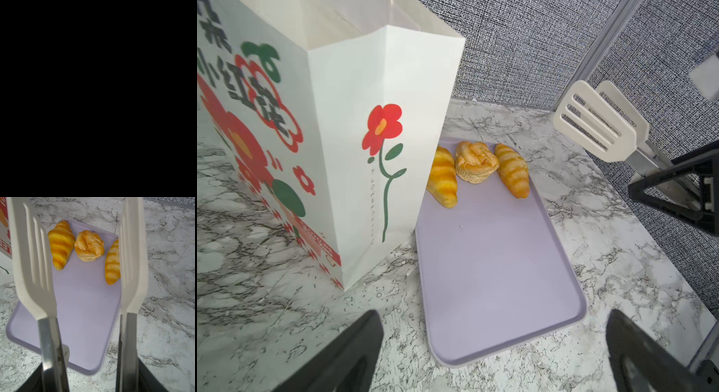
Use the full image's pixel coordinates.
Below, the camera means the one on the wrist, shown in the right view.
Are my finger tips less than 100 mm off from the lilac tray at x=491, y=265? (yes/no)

No

